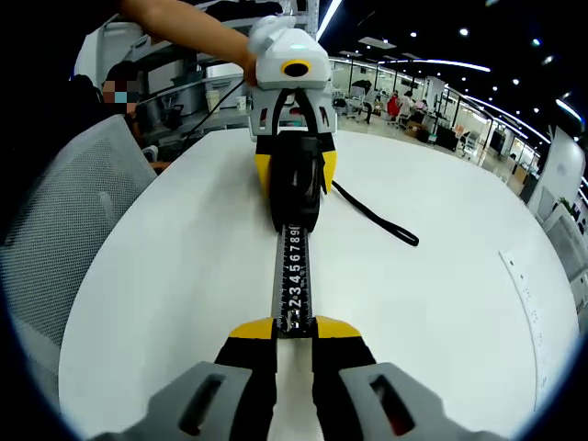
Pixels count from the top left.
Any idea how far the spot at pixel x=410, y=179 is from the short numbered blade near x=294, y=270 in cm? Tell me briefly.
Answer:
About 28.3 centimeters, straight-line.
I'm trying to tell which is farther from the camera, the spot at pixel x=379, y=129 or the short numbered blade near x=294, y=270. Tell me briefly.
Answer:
My answer is the spot at pixel x=379, y=129.
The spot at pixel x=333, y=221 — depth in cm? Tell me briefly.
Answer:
The spot at pixel x=333, y=221 sits about 20.8 centimeters away.
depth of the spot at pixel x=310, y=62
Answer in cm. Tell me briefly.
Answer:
It's about 13.4 centimeters away.
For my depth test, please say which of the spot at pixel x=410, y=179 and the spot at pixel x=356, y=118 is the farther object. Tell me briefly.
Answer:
Looks like the spot at pixel x=356, y=118.
